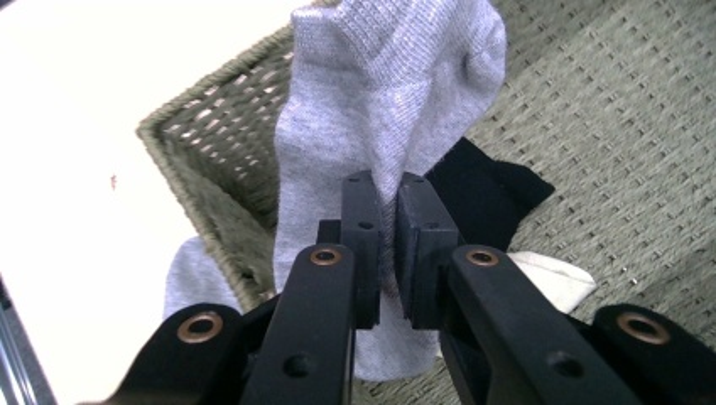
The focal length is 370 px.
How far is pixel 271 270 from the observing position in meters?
0.196

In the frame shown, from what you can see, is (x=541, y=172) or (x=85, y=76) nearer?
(x=541, y=172)

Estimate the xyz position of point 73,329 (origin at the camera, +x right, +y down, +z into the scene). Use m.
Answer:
(-0.212, 0.095, 0.271)

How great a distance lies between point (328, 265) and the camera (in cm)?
7.4

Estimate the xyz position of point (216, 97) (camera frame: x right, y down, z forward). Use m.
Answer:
(-0.069, -0.052, 0.178)

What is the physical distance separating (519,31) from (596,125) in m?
0.093

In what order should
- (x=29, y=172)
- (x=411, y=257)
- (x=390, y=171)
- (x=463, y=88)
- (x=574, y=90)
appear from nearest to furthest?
(x=411, y=257), (x=390, y=171), (x=463, y=88), (x=574, y=90), (x=29, y=172)

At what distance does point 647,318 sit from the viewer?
0.062 meters

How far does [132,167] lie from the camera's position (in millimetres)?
294

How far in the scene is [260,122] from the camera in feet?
0.706

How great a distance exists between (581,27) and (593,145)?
0.096 m

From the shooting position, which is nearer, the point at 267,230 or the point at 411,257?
the point at 411,257

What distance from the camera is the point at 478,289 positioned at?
6.6cm

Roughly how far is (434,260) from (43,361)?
32.7 centimetres

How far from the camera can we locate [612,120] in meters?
0.260

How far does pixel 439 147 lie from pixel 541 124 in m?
0.162

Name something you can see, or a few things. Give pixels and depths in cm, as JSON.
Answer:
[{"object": "grey sock", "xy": [389, 93], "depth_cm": 10.0}]

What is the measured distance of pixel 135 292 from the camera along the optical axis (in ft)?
0.893
